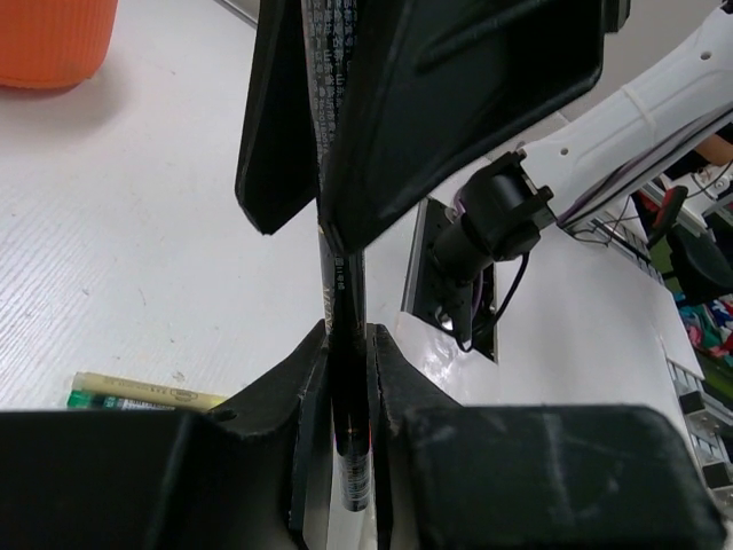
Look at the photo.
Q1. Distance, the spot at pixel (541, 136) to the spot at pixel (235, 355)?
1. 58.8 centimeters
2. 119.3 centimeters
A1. 1

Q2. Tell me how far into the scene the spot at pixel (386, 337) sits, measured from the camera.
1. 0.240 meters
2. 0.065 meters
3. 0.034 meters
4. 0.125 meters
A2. 4

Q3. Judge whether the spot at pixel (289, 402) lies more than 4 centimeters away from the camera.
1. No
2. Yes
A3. 2

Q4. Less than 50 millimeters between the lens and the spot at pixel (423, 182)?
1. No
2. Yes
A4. 1

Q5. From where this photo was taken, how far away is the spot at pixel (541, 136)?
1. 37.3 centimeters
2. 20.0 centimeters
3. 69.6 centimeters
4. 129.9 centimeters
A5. 3

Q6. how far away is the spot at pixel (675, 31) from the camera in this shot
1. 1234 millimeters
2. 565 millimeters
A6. 2

